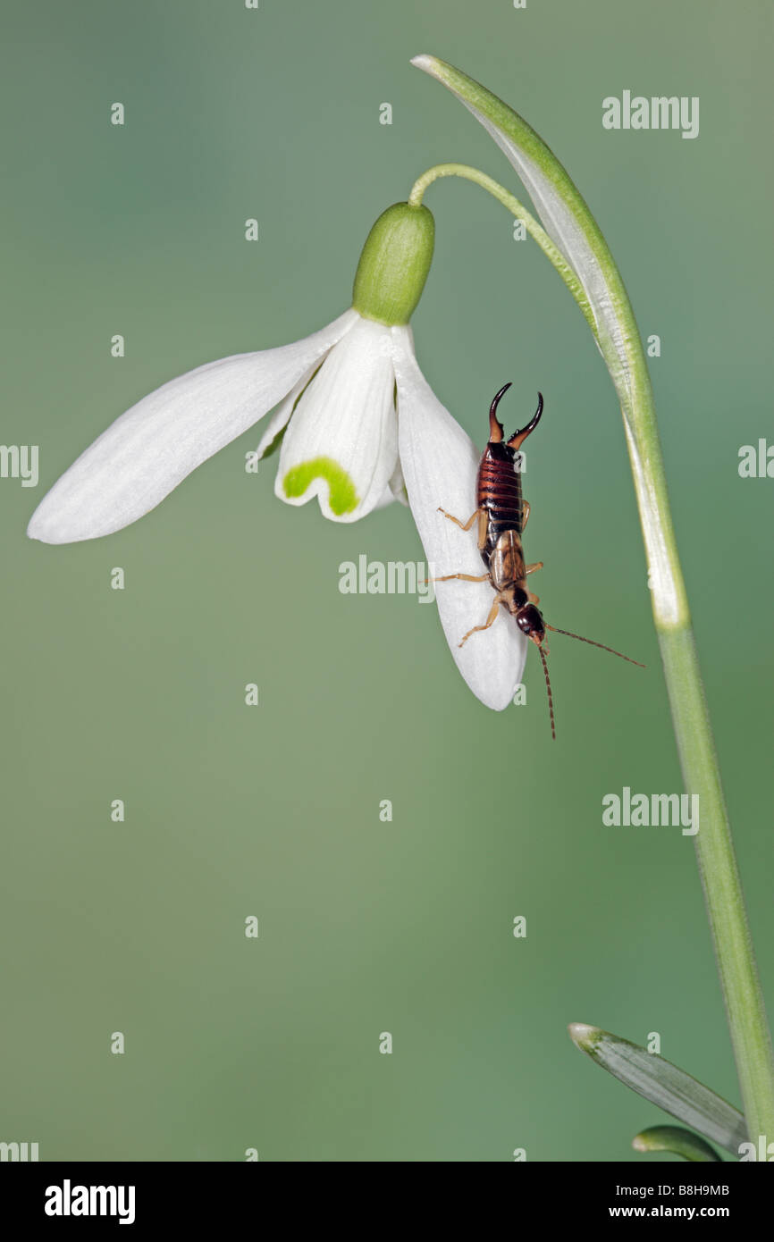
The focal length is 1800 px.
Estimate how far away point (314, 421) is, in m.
0.11
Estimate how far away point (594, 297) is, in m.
0.10
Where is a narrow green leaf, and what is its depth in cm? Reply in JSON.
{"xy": [663, 1085], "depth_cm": 10.5}
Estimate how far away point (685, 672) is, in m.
0.10
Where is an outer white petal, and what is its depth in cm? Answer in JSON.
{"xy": [443, 541], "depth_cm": 10.6}
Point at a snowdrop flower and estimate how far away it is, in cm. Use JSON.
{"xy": [322, 445], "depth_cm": 10.6}
